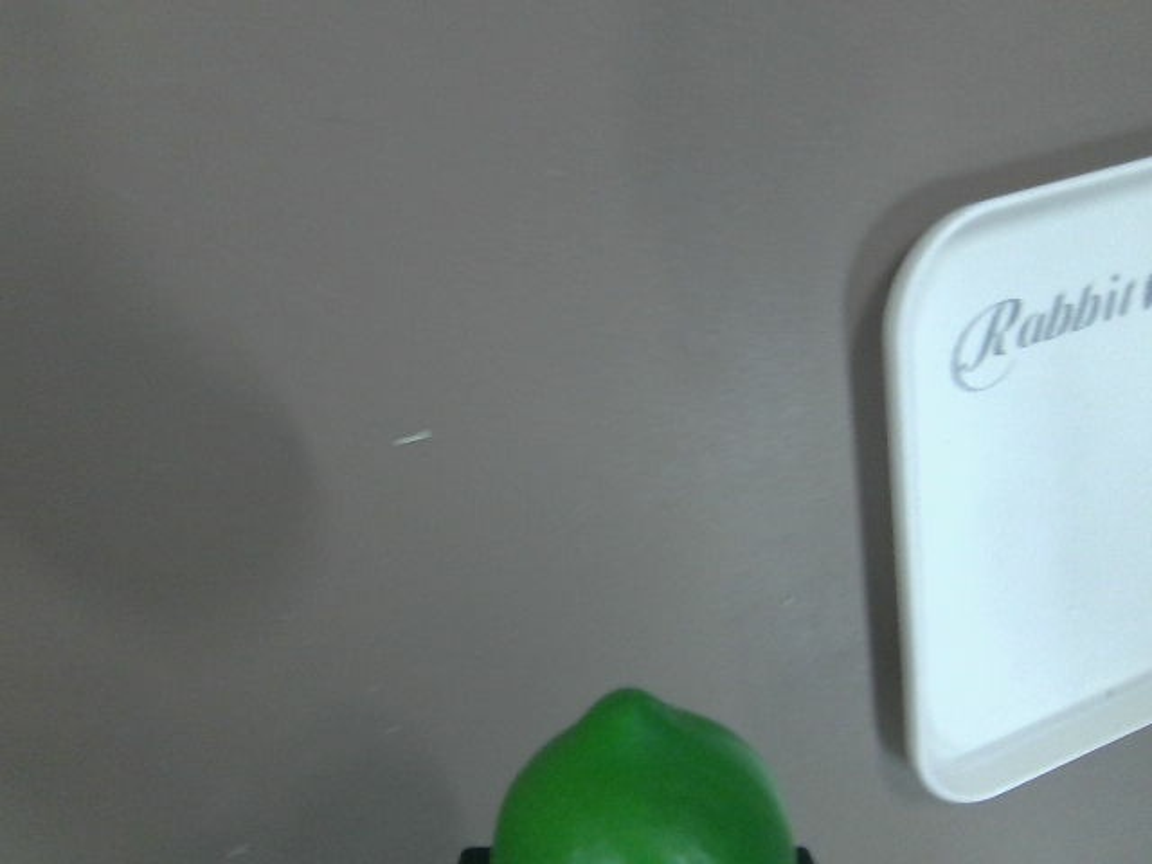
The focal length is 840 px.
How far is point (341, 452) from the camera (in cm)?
21.9
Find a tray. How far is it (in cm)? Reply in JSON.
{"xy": [1017, 324], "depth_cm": 27.4}
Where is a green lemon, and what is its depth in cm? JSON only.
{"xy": [645, 783], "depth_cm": 12.0}
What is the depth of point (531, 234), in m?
0.219
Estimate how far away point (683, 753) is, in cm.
12.6
